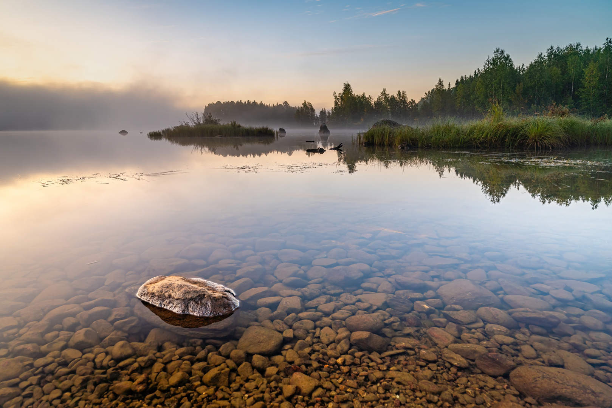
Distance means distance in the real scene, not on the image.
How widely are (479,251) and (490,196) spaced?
9.68 feet

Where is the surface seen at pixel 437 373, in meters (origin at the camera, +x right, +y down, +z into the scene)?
(0.75, 0.96, 1.83)

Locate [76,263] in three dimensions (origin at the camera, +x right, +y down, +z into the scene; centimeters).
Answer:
(-237, 61, 331)

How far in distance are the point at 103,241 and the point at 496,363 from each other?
412 centimetres

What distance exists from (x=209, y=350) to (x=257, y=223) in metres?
2.58

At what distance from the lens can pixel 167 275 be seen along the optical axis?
3.01 metres

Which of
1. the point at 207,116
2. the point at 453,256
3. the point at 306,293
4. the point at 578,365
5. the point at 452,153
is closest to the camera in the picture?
the point at 578,365

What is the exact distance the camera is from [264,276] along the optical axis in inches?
120

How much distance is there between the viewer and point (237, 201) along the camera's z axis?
19.3 feet

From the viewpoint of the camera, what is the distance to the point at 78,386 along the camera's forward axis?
1786mm

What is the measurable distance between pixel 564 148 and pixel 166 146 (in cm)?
2300

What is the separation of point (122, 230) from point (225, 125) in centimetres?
3307

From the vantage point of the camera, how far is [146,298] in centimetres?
265

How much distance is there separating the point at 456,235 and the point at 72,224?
17.0 feet

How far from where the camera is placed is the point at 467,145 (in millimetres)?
16141

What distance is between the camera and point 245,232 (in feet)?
13.8

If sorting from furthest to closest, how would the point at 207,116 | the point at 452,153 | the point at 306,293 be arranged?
the point at 207,116
the point at 452,153
the point at 306,293

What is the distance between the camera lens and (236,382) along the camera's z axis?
1820mm

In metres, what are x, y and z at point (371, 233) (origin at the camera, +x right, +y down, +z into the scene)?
(0.83, 0.37, 4.05)

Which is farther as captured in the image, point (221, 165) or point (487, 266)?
point (221, 165)

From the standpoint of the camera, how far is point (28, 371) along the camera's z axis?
1874 millimetres

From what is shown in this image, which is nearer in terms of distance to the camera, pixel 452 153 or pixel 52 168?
pixel 52 168

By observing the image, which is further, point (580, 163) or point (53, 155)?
point (53, 155)
